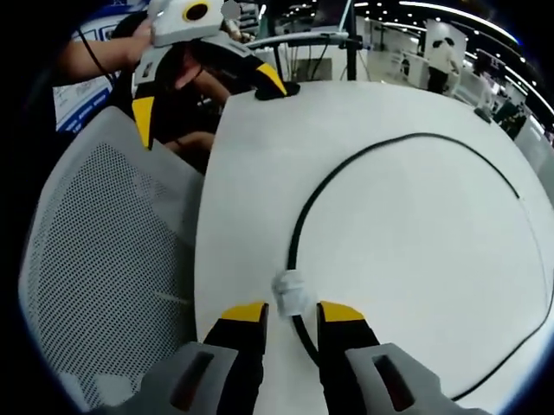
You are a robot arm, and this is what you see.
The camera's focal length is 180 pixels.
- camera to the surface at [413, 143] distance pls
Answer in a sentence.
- I'd estimate 0.218 metres.
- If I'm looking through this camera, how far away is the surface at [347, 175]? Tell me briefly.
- 0.191 metres, roughly.
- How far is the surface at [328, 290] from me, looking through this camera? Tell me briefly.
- Somewhere near 0.130 metres.
